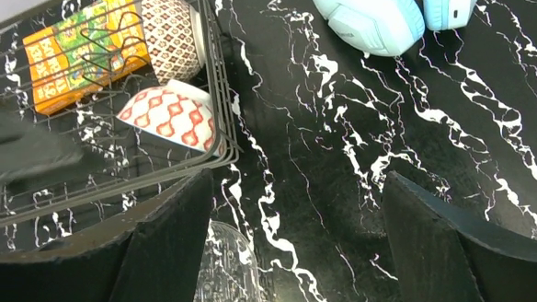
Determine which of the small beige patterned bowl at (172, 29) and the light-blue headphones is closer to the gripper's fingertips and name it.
light-blue headphones
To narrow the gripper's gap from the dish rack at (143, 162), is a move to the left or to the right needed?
left
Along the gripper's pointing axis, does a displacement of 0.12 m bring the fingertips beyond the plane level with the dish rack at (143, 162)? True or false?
false
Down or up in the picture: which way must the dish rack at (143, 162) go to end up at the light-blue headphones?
up
